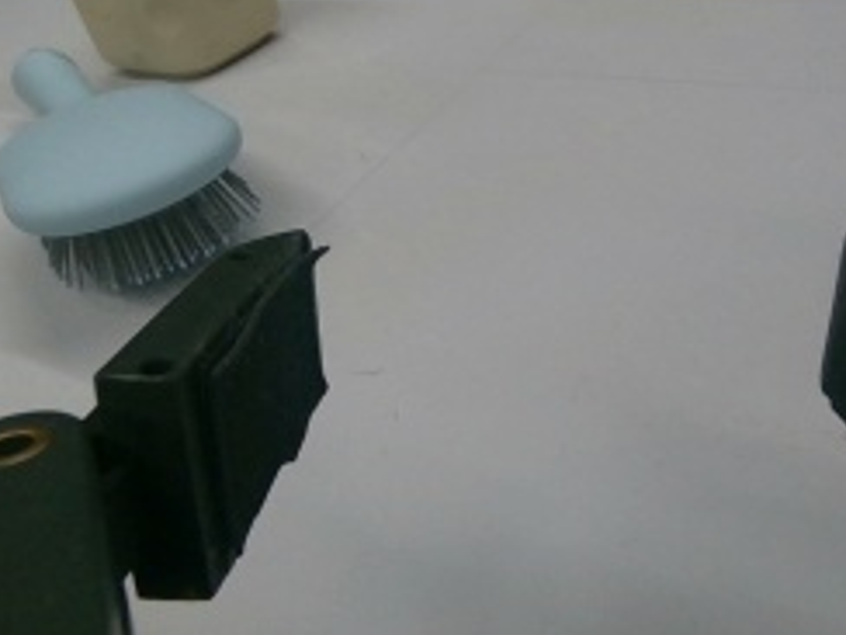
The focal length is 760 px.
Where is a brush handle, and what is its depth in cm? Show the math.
Pixel: (50, 85)
Opposite edges: (28, 104), (72, 60)
Apparent size = sqrt((72 - 28)**2 + (104 - 60)**2) = 62 px
Real size ~ 2.8 cm
Depth = focal length * real size / apparent size = 760 * 2.8 / 62 = 34.3 cm
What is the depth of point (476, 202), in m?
0.256
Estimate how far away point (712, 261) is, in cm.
21.5
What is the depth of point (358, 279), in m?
0.229
